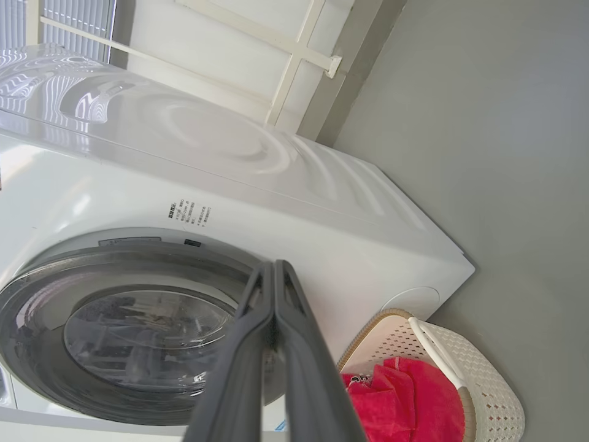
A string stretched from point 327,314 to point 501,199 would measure 0.338 meters.
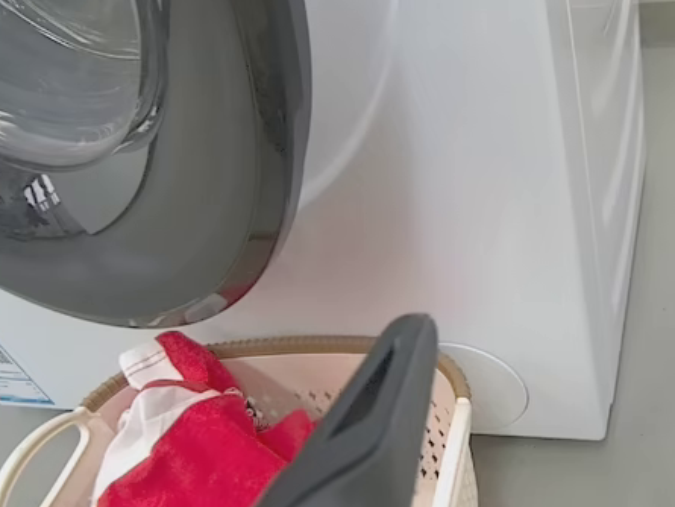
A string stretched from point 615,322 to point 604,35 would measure 0.231 meters.
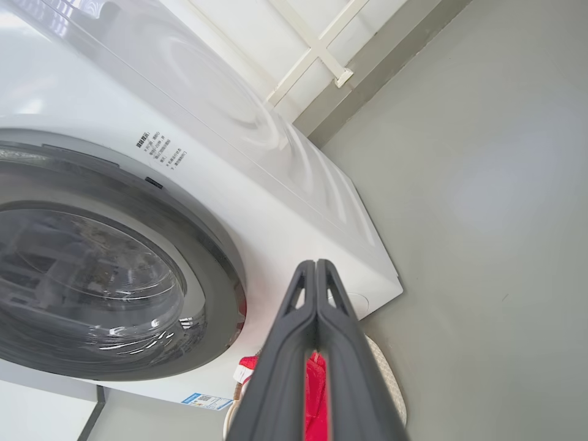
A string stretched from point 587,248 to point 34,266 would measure 0.789 meters.
